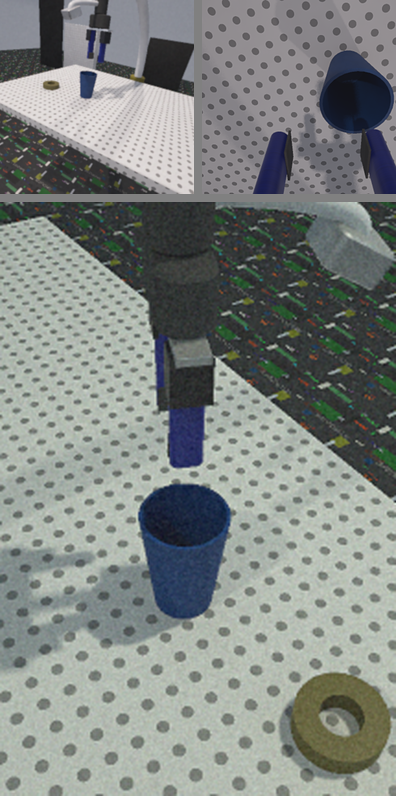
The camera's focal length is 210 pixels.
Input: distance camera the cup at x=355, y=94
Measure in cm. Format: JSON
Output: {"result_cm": 26.3}
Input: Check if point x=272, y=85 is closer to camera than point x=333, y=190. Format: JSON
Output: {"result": true}
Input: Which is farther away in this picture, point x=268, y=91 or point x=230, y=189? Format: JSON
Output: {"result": "point x=230, y=189"}
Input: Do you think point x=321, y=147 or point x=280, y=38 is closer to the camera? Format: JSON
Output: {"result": "point x=280, y=38"}
